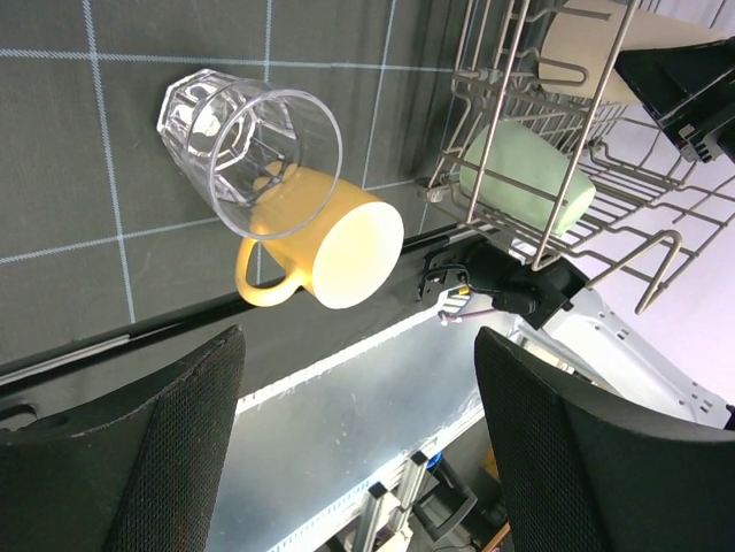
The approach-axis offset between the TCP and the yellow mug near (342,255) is 11.7 cm.
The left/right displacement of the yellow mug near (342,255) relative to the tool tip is 1.2 cm to the left.
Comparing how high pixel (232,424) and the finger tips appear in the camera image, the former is lower.
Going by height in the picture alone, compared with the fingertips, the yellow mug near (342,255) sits higher.
